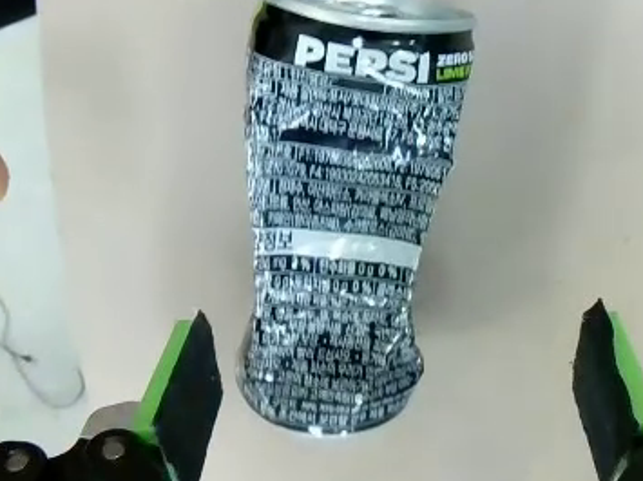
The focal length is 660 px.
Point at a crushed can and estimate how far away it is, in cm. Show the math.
Location: (348, 214)
Edge pixels: (249, 195), (427, 224)
Size in pixels = √((427 - 249)² + (224 - 195)²) = 180 px
Physical size ≈ 4.1 cm
Depth = focal length × physical size / size in pixels = 660 × 4.1 / 180 = 15.0 cm
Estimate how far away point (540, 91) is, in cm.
17.1
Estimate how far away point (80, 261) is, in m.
0.22
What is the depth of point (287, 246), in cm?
14.4
